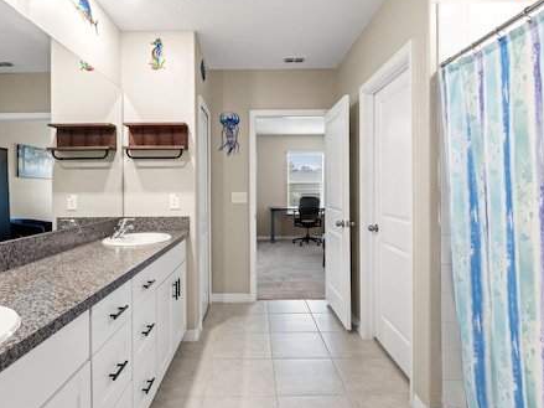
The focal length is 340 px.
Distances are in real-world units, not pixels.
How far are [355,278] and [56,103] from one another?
8.67 ft

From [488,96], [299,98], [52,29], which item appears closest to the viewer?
[488,96]

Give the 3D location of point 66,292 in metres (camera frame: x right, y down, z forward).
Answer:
(-0.70, 0.30, 1.14)

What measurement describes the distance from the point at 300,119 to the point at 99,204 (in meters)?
4.61

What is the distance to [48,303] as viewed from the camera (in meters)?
1.02

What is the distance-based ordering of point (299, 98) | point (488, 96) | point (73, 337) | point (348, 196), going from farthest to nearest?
point (299, 98)
point (348, 196)
point (488, 96)
point (73, 337)

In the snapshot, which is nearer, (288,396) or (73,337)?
(73,337)

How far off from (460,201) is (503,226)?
27 cm

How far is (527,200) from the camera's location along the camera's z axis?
1202 mm

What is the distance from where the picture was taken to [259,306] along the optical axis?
11.4 ft

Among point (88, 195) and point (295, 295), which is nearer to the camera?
point (88, 195)

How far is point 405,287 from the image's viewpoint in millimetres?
2241

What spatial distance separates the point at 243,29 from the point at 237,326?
2.44 m

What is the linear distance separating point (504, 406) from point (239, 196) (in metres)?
2.62

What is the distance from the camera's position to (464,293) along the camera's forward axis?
62.3 inches

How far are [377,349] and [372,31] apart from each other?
7.70 feet

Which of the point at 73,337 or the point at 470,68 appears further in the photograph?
the point at 470,68

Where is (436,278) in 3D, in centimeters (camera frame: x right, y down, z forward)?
(81, 37, 177)

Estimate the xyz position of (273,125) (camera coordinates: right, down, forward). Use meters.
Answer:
(0.01, -1.60, 6.88)

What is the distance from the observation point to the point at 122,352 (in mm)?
1394

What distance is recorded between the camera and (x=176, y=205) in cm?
263

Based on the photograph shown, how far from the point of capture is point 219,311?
3.31 meters

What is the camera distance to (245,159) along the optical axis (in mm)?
3519
